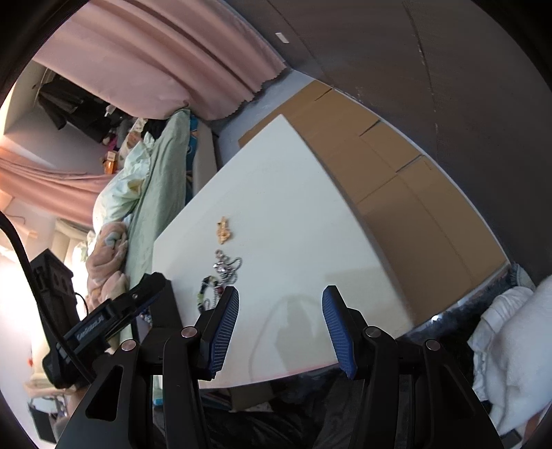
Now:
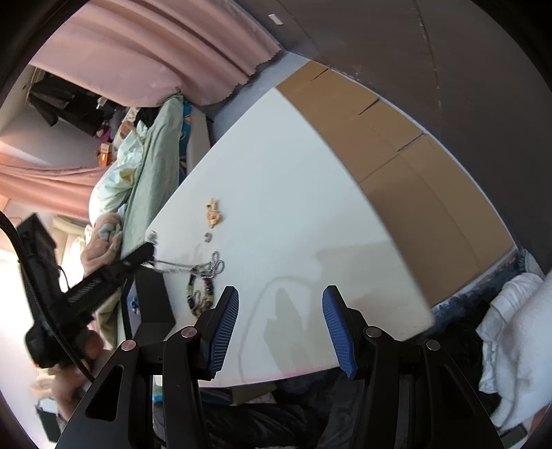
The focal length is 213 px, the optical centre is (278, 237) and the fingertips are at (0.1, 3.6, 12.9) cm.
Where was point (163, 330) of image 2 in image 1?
[167, 332]
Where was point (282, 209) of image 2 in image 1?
[289, 230]
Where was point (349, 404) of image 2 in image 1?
[341, 408]
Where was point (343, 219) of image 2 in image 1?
[341, 239]
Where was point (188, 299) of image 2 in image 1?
[199, 306]
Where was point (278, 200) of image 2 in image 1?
[285, 222]
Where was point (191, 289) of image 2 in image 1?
[201, 297]
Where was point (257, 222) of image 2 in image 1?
[266, 241]
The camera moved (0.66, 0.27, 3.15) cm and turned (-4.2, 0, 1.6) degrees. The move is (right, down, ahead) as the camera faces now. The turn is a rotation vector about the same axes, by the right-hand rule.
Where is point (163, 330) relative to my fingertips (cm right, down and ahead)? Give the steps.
Match in image 1: (167, 332)
Lens distortion: too large to triangulate
Depth by eye ~ 27.9 cm
Right of the camera ~ -18.4 cm
Down from the camera ~ 14.7 cm
Offset = (right, down, depth) - fingertips = (-18.4, 14.7, 27.9) - (0.1, 3.6, 12.9) = (-18.5, 11.1, 15.0) cm
Between the fingers? no
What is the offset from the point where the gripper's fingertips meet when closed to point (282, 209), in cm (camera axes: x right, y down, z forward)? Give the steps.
Match in image 1: (289, 230)
Lens distortion: small
With the camera's turn undone = (289, 230) rotated by (4.2, 0, -1.6) degrees = (289, 214)
Disparity in x = 289 - 282 = 7 px, too small to triangulate
Depth by eye ~ 20.7 cm
Right of the camera = (x - centre x) * depth / focal length = (282 - 278) * 20.7 / 213 = 0.4 cm
Down from the camera = (y - centre y) * depth / focal length = (209 - 237) * 20.7 / 213 = -2.7 cm
Offset = (right, down, depth) - fingertips = (0.4, -2.7, 20.7) - (0.1, 3.6, 12.9) = (0.3, -6.3, 7.8) cm
Between the fingers? no
